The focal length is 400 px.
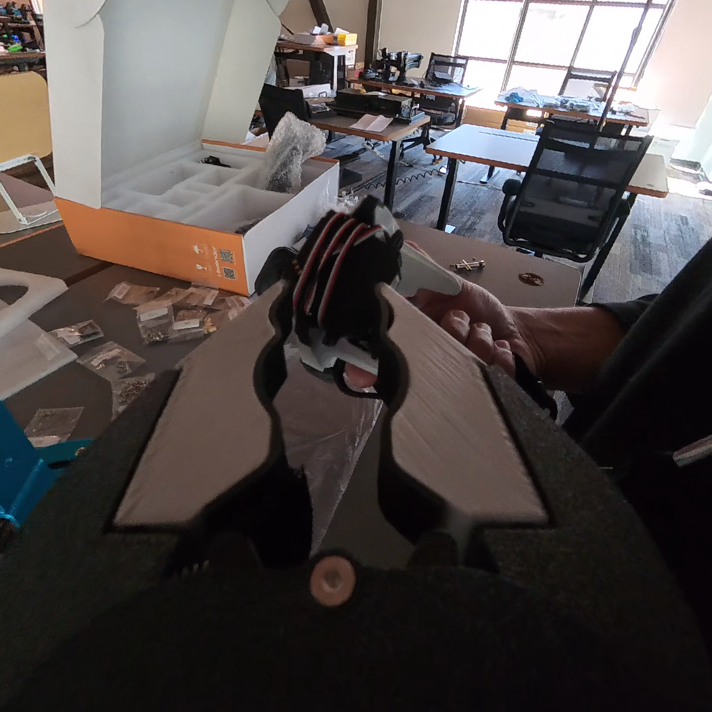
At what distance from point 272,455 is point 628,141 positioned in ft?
7.718

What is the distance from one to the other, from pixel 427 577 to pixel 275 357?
0.061m

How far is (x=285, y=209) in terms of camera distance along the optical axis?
52.6 cm

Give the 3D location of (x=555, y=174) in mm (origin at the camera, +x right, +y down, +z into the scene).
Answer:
(992, -916, 1949)

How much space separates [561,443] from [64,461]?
0.280m

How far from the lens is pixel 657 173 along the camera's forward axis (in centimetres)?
206.0

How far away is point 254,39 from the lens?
1.921 feet

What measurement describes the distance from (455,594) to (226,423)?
0.049 m

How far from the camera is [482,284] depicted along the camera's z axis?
56.6 cm

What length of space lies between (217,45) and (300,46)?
13.977 feet

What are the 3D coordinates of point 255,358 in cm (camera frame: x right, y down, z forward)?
(-2.5, 0.0, 9.6)

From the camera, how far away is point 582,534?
2.55 inches

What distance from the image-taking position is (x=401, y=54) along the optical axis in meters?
3.811

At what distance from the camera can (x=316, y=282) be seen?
5.97 inches

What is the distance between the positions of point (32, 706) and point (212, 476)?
1.27 inches

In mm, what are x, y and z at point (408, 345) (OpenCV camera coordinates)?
(13, -3, 102)

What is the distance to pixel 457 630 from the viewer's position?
51mm

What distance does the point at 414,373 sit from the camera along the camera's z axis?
0.094m
